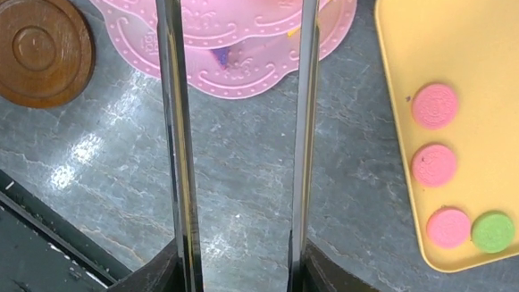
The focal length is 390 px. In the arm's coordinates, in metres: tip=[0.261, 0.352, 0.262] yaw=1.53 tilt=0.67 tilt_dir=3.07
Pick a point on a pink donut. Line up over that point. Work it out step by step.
Pink donut: pixel (436, 100)
Spot straight below the gripper: (238, 160)
Error right in the image ≈ 0.195 m
Error up in the image ≈ 0.059 m
Image right, in the arm's axes = (cos(yaw), sin(yaw)) = (cos(1.53), sin(1.53)) = (0.041, 0.999)
Image up, in the arm's axes = (-sin(yaw), cos(yaw)) = (-0.999, 0.041)
Move = error right × image right + error up × image up = 0.195 × (0.041, 0.999) + 0.059 × (-0.999, 0.041) = (-0.051, 0.197) m
New position = tip + move = (0.261, 0.352) + (-0.051, 0.197) = (0.210, 0.549) m
Length of the move = √((-0.051)² + 0.197²) = 0.203 m
Already lined up (within 0.02 m)? 0.203 ≥ 0.02, so no
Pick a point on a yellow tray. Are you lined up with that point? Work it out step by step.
Yellow tray: pixel (514, 39)
Spot straight below the gripper: (238, 160)
Error right in the image ≈ 0.267 m
Error up in the image ≈ 0.116 m
Image right, in the arm's axes = (cos(yaw), sin(yaw)) = (cos(1.53), sin(1.53)) = (0.041, 0.999)
Image up, in the arm's axes = (-sin(yaw), cos(yaw)) = (-0.999, 0.041)
Move = error right × image right + error up × image up = 0.267 × (0.041, 0.999) + 0.116 × (-0.999, 0.041) = (-0.105, 0.271) m
New position = tip + move = (0.261, 0.352) + (-0.105, 0.271) = (0.156, 0.623) m
Length of the move = √((-0.105)² + 0.271²) = 0.291 m
Lined up (within 0.02 m)? 0.291 ≥ 0.02, so no
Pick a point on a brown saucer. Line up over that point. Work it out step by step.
Brown saucer: pixel (31, 37)
Spot straight below the gripper: (238, 160)
Error right in the image ≈ -0.190 m
Error up in the image ≈ 0.118 m
Image right, in the arm's axes = (cos(yaw), sin(yaw)) = (cos(1.53), sin(1.53)) = (0.041, 0.999)
Image up, in the arm's axes = (-sin(yaw), cos(yaw)) = (-0.999, 0.041)
Move = error right × image right + error up × image up = -0.190 × (0.041, 0.999) + 0.118 × (-0.999, 0.041) = (-0.126, -0.185) m
New position = tip + move = (0.261, 0.352) + (-0.126, -0.185) = (0.135, 0.167) m
Length of the move = √((-0.126)² + (-0.185)²) = 0.224 m
Already lined up (within 0.02 m)? 0.224 ≥ 0.02, so no
